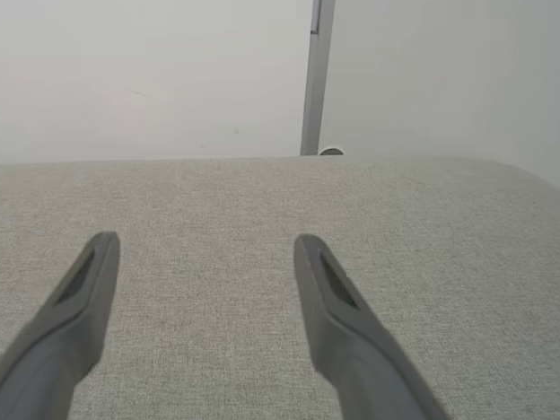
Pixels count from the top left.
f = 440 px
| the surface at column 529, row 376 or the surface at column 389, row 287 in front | surface at column 529, row 376 |
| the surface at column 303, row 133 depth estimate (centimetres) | 67.4 |
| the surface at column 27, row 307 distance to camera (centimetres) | 24.8 |
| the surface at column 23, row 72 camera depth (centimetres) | 53.7 |
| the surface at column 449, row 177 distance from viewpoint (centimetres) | 46.1 |
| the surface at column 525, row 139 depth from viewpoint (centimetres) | 78.9 |
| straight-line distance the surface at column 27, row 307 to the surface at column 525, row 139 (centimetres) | 78.8 |
